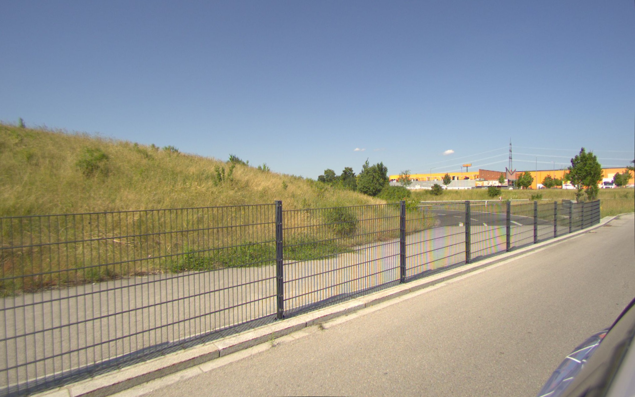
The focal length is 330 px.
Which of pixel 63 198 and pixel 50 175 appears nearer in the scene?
pixel 63 198

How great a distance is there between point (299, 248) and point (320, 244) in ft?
2.41

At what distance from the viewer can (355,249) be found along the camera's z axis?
10.7m

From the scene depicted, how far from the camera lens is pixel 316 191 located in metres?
21.8

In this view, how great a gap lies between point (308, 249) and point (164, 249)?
4.26 m

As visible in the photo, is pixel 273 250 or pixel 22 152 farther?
pixel 22 152

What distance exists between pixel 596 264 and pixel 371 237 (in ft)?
24.4

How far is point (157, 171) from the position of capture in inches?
648

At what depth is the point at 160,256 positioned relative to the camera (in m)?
8.98

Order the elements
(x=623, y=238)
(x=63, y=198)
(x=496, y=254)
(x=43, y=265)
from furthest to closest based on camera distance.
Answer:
(x=623, y=238), (x=63, y=198), (x=496, y=254), (x=43, y=265)

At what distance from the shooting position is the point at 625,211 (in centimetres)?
2369

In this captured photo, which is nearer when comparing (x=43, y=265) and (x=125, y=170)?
(x=43, y=265)

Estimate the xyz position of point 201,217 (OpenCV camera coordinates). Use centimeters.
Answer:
(-439, 85, 1290)

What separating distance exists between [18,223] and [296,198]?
12399mm

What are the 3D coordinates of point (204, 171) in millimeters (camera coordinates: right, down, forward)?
(-6361, -1287, 19263)

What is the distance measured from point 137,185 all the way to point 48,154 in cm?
475

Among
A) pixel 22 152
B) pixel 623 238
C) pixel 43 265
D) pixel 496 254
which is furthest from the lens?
pixel 22 152

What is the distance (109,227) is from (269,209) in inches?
279

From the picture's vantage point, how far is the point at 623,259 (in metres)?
8.01

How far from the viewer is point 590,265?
7.22 m

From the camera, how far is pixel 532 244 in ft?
32.6

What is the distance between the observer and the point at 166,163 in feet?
65.1

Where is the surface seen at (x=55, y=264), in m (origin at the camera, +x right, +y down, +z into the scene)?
(-4.94, 1.28, 6.29)
